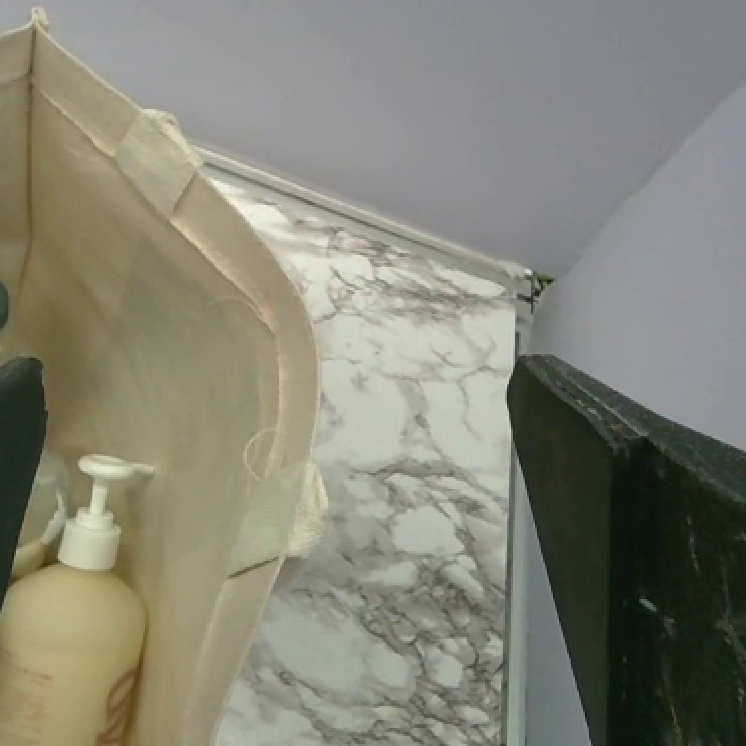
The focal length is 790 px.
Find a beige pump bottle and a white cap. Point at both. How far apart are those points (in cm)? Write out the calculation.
Beige pump bottle: pixel (60, 677), depth: about 38.0 cm
White cap: pixel (92, 536), depth: about 41.1 cm
Gap in the image plane: about 5.9 cm
Depth gap = 41.1 - 38.0 = 3.1 cm
Straight-line distance = sqrt(gap in the image plane^2 + depth gap^2) = sqrt(5.9^2 + 3.1^2) = 6.7 cm
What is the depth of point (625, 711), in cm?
9.9
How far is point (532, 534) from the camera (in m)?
0.639
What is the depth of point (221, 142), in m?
0.760
